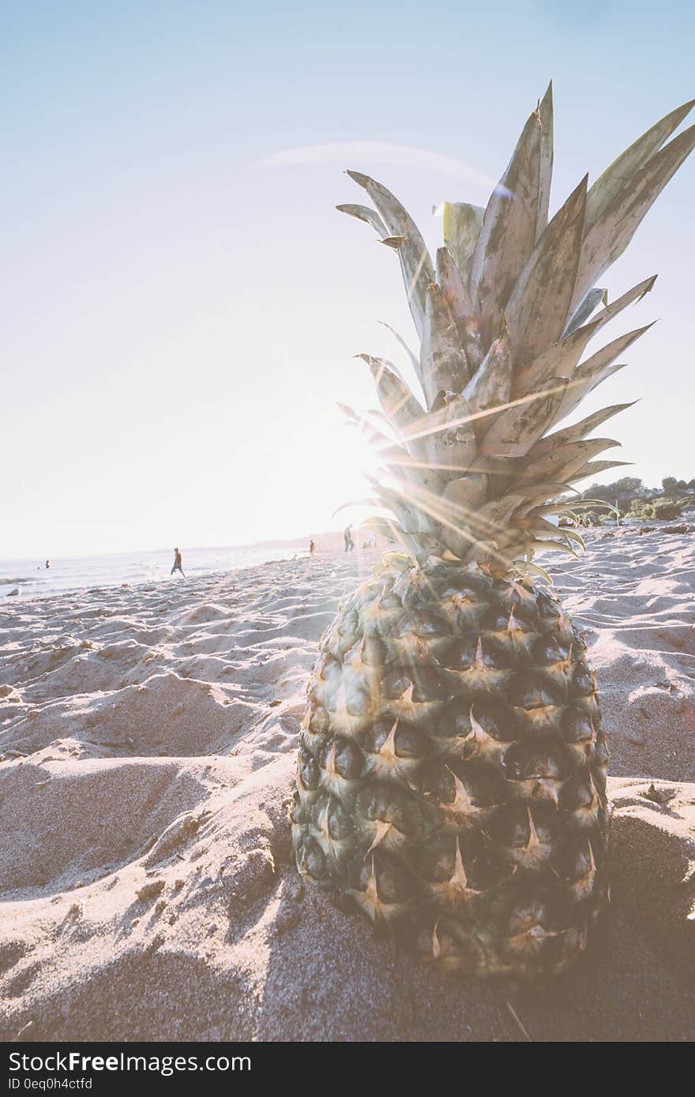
[request] Tell me how long the pineapple is, end to end. In cm, please. Leave out the unit.
[reply] 30.0
[request] At what distance from the camera does the pineapple appear (cm)? Leave out the unit.
[reply] 20.1
